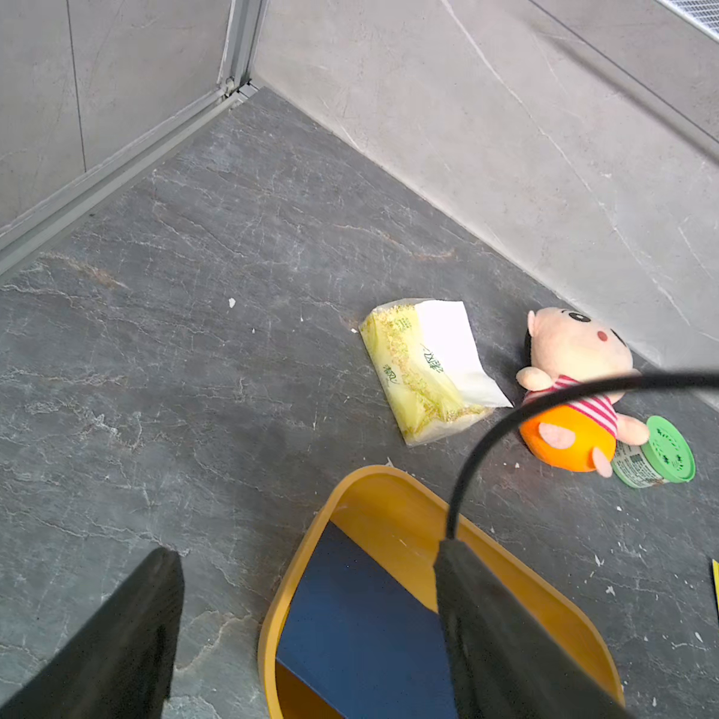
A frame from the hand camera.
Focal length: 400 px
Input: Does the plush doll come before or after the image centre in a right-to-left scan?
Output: before
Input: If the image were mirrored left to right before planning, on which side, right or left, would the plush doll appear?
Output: left
